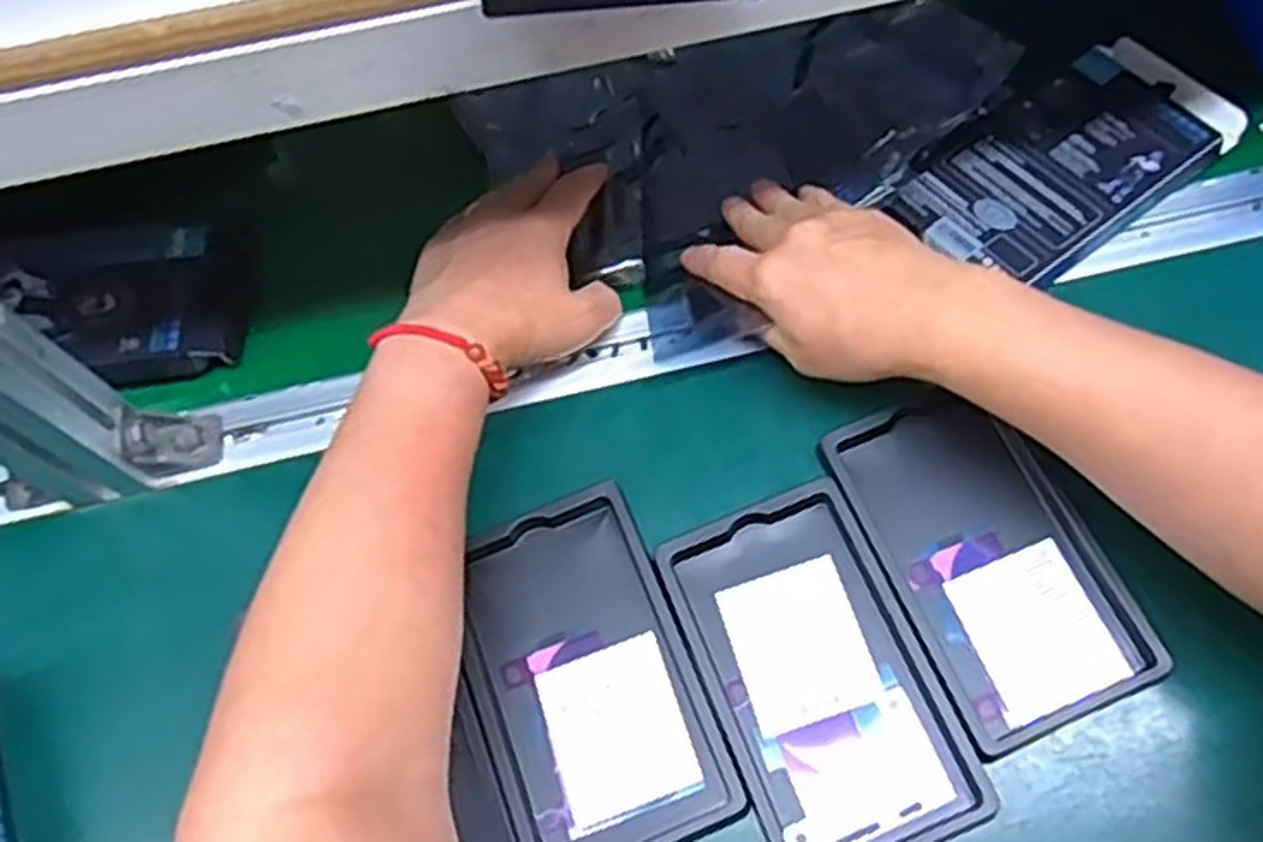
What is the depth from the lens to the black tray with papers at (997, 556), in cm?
45.8
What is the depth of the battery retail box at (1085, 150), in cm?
54.8
